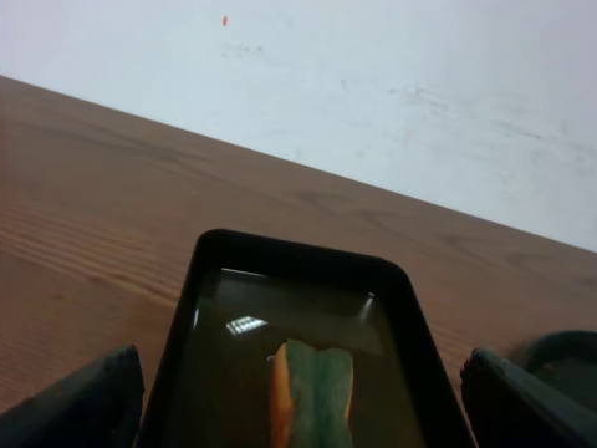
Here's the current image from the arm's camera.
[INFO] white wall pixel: (402, 75)
